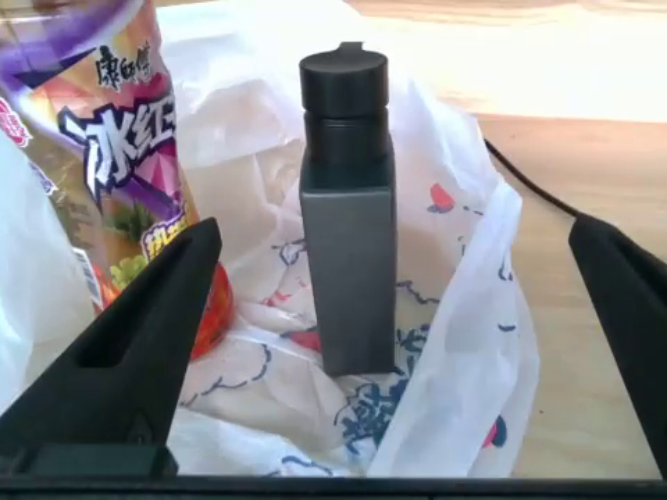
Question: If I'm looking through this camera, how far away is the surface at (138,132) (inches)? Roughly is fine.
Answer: Close to 6 inches.

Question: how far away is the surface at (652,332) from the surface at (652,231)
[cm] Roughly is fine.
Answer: Around 25 centimetres, point to point.

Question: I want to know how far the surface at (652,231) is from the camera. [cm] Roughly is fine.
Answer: It's about 28 centimetres away.

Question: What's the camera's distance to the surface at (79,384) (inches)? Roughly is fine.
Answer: The camera is 3 inches from the surface at (79,384).

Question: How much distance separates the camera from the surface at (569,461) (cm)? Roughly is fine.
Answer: It's about 17 centimetres away.

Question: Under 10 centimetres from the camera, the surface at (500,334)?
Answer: No

